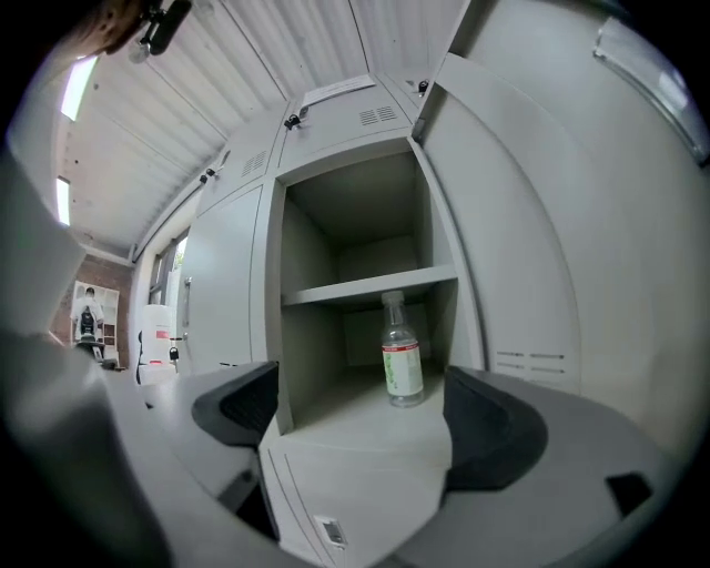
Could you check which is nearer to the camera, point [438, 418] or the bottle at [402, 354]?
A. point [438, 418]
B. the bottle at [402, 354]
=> A.
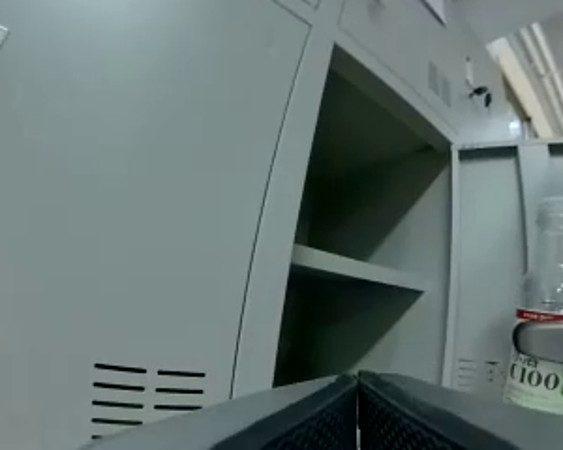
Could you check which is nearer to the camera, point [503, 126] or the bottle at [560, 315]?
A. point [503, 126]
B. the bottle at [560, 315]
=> B.
